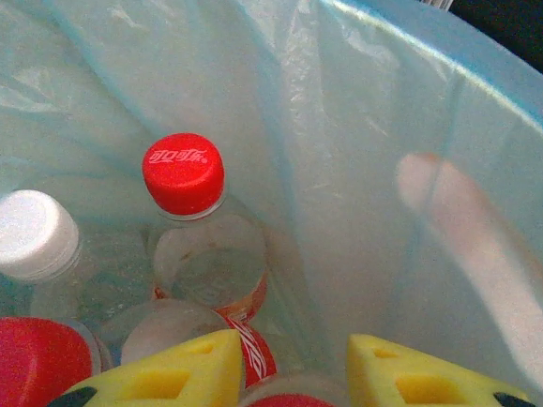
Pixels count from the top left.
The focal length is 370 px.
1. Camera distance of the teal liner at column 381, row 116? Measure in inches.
5.2 inches
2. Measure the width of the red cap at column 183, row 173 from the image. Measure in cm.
2.9 centimeters
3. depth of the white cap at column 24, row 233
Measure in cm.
13.2 centimeters
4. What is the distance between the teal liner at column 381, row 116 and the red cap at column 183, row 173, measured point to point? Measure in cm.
7.5 centimeters
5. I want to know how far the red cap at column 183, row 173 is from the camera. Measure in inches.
5.3 inches
